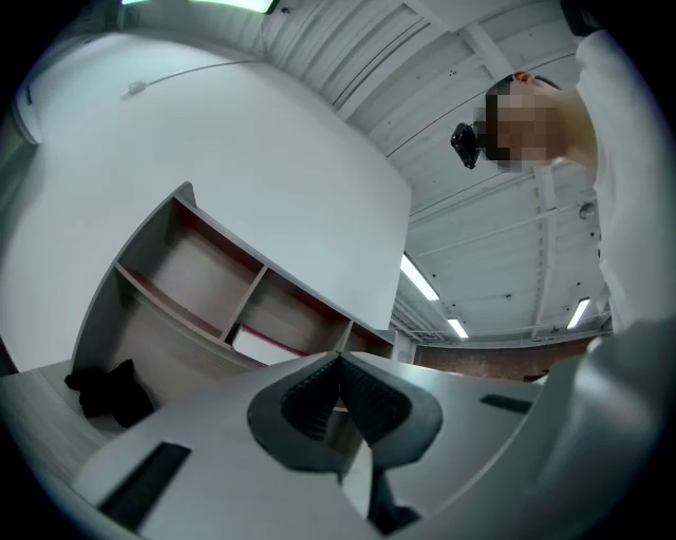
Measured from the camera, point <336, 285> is 25.6 inches away.
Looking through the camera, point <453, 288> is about 95.0 inches away.
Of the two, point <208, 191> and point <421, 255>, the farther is point <421, 255>.
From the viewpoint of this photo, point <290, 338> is 19.5 inches away.
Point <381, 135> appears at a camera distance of 46.4 inches.
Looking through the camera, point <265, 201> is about 21.5 inches away.
